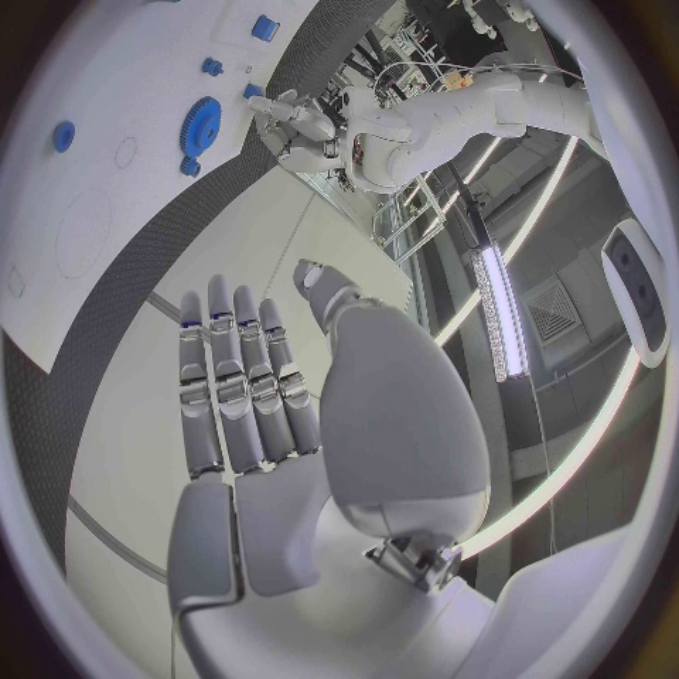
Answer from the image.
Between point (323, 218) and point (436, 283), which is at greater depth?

point (436, 283)

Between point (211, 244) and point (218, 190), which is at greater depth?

point (211, 244)

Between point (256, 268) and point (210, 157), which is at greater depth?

point (256, 268)

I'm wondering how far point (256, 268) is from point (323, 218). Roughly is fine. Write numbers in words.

fifty-seven centimetres

